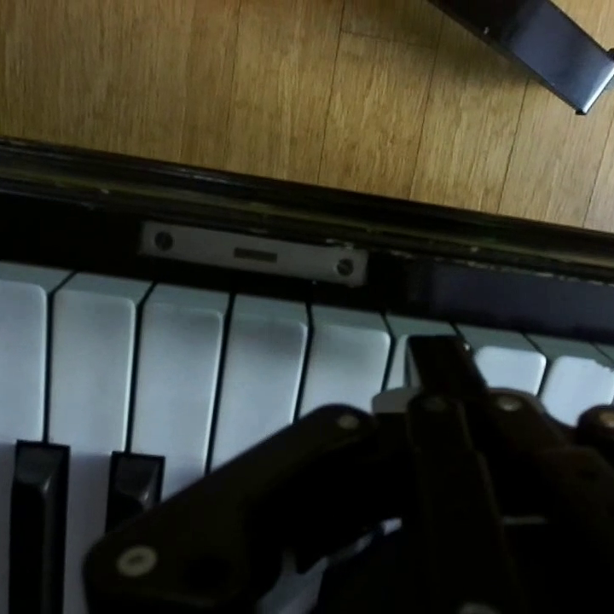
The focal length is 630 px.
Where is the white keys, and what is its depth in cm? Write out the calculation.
Pixel: (257, 358)
Edge pixels: (221, 380), (298, 394)
Size in pixels = √((298 − 221)² + (394 − 380)²) = 78 px
Physical size ≈ 2.3 cm
Distance from the camera = focal length × physical size ÷ size in pixels = 630 × 2.3 ÷ 78 = 18.6 cm
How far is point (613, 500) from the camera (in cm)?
9.1
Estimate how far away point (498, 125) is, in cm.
87.8
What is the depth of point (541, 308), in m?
0.201
